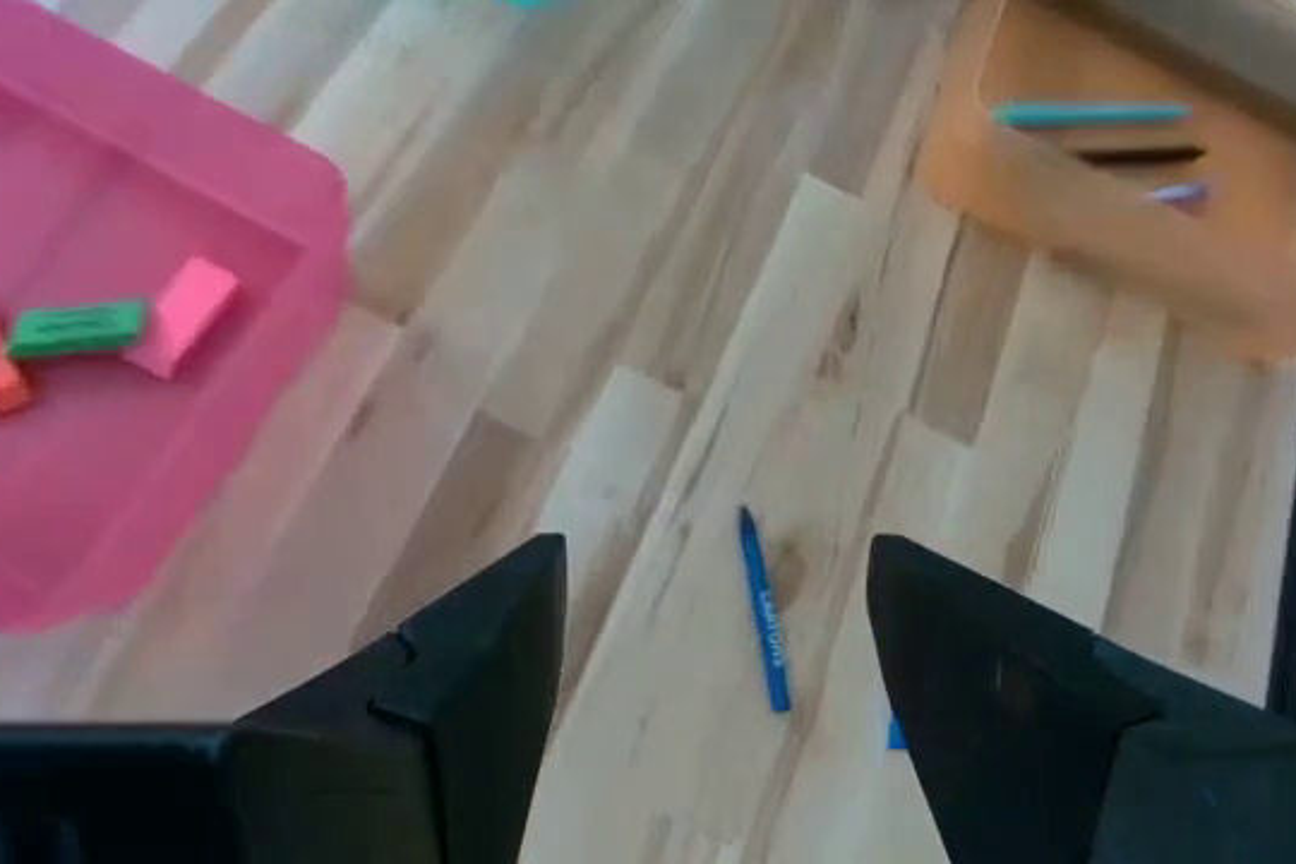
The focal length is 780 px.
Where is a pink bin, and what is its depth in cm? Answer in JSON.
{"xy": [32, 519], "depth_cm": 29.2}
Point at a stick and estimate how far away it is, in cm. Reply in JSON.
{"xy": [769, 646], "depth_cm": 33.2}
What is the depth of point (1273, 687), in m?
0.386
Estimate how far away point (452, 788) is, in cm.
6.2
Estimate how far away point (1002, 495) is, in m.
0.382
